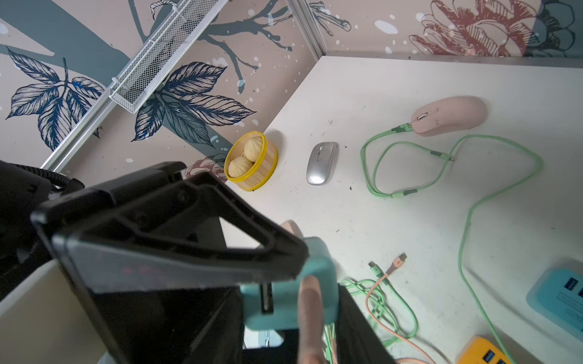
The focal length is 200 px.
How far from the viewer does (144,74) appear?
47.5 centimetres

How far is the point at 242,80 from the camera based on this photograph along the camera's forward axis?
67.2cm

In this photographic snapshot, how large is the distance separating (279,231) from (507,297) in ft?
1.121

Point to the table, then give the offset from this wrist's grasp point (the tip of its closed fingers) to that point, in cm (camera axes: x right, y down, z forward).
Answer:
(410, 78), offset (28.2, -27.1, 38.2)

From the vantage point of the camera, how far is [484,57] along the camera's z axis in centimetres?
42.3

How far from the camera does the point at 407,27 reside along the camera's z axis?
1.626ft

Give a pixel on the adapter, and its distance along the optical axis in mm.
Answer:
[284,293], 82 mm

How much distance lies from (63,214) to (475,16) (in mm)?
626

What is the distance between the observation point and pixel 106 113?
0.487m

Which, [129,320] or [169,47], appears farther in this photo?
[169,47]

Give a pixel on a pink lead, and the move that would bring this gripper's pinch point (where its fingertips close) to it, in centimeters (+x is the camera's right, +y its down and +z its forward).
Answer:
[397,263], offset (17.2, 7.4, 23.2)

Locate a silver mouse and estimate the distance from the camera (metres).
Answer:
[322, 161], 0.485 metres

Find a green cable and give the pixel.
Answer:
(397, 195)

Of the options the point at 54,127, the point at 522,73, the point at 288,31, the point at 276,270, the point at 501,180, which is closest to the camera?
the point at 276,270

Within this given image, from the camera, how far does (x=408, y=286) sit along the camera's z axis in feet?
1.023

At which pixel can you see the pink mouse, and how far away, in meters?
[448, 115], 0.358 meters

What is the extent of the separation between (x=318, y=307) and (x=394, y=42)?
0.669 meters

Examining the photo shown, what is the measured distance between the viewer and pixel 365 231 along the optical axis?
0.381m

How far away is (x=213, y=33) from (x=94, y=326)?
67.1cm

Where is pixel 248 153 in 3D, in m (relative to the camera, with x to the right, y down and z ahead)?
(-0.120, -0.071, 0.596)

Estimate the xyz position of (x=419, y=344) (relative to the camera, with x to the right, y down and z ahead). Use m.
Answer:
(0.177, 0.209, 0.278)

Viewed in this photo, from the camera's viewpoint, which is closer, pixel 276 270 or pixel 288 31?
pixel 276 270

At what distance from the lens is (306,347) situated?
0.197ft
